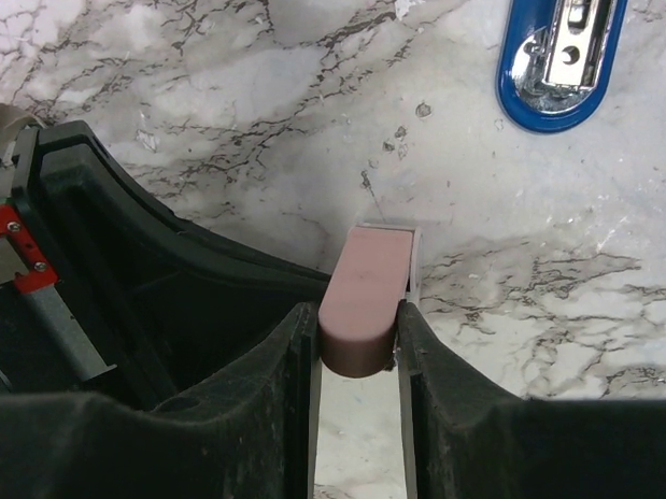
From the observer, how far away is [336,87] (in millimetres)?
182

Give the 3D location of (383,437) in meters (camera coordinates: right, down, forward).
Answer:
(0.025, 0.091, 0.225)

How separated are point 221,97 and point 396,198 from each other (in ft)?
0.273

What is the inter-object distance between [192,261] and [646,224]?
0.522 feet

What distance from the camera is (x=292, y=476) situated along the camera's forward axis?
8.9 centimetres

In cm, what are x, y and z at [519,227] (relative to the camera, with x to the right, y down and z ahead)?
(7.3, -0.9, 17.7)

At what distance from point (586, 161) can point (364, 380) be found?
13.4 centimetres

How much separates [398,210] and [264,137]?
6.3cm

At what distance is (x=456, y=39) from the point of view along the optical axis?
0.164 metres

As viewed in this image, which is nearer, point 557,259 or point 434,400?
point 434,400

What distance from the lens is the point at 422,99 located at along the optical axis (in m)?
0.174

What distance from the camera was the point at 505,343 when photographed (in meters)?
0.193

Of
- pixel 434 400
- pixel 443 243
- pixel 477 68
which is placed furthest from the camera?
pixel 443 243

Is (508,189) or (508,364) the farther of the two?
(508,364)

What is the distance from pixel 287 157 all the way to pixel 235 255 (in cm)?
5.5

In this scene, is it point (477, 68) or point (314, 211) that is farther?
point (314, 211)

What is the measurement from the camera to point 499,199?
0.578ft

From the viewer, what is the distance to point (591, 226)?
16.9 cm

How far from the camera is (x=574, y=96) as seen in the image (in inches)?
5.91

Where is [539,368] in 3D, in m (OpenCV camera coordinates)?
(0.088, 0.051, 0.192)

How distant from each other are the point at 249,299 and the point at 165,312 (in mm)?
27

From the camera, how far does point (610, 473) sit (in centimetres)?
2.8

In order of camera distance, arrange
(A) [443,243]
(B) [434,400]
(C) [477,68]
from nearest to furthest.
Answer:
(B) [434,400]
(C) [477,68]
(A) [443,243]
